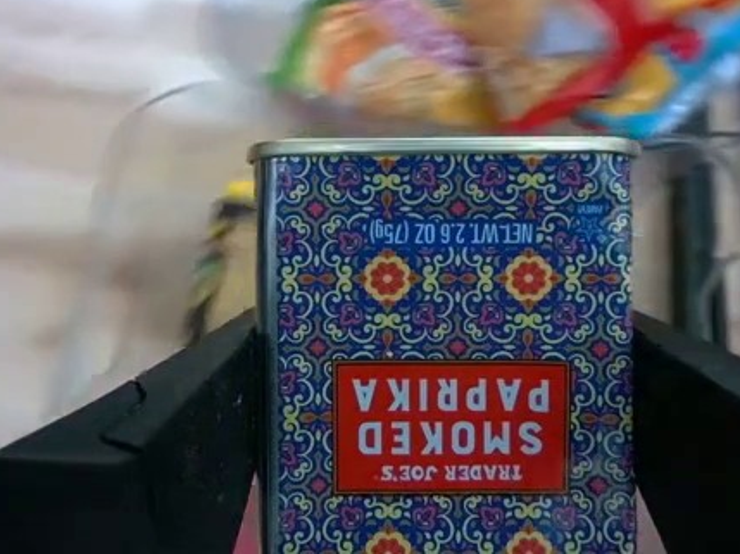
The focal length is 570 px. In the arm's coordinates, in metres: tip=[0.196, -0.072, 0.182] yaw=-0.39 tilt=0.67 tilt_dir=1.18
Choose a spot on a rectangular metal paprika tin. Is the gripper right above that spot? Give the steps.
Rectangular metal paprika tin: at (444, 339)
Going straight down, the gripper lands at: (445, 337)
Error right in the picture: about -0.002 m
Error up in the picture: about -0.003 m
Picture right, in the arm's axes = (cos(yaw), sin(yaw)) = (cos(-0.39), sin(-0.39)) = (0.925, -0.380)
Picture up, in the arm's axes = (-sin(yaw), cos(yaw)) = (0.380, 0.925)
Move = error right * picture right + error up * picture up = -0.002 * (0.925, -0.380) + (-0.003) * (0.380, 0.925) = (-0.003, -0.002) m
New position = tip + move = (0.196, -0.072) + (-0.003, -0.002) = (0.193, -0.074) m
Length of the move = sqrt((-0.003)^2 + (-0.002)^2) = 0.004 m
Lined up (within 0.02 m)? 0.004 < 0.02, so yes
